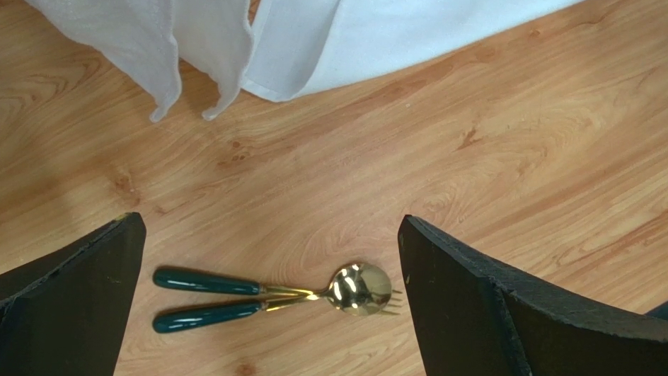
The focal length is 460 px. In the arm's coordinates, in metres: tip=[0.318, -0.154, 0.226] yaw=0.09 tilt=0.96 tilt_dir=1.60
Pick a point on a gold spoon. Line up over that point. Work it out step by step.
Gold spoon: at (359, 292)
Spot straight below the gripper: (249, 214)
Gap right in the picture: about 0.090 m
Gap up in the picture: about -0.061 m
Picture right, in the arm's axes = (cos(yaw), sin(yaw)) = (cos(0.09), sin(0.09)) = (0.996, 0.090)
Picture up, in the arm's axes = (-sin(yaw), cos(yaw)) = (-0.090, 0.996)
Move = gap right * picture right + gap up * picture up = 0.090 * (0.996, 0.090) + (-0.061) * (-0.090, 0.996) = (0.095, -0.053) m
Goal = tip + move = (0.318, -0.154) + (0.095, -0.053) = (0.413, -0.207) m
Length of the move = sqrt(0.095^2 + (-0.053)^2) = 0.109 m
Lined up to begin with (within 0.02 m)? 0.109 >= 0.02, so no
